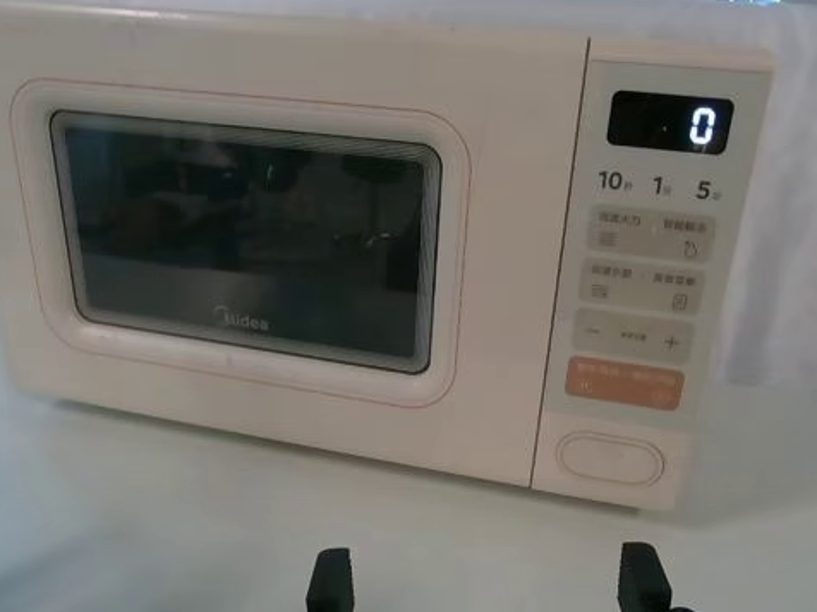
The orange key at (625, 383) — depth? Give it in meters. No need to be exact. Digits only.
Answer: 0.35
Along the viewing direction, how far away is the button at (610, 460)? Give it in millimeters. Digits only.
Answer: 364
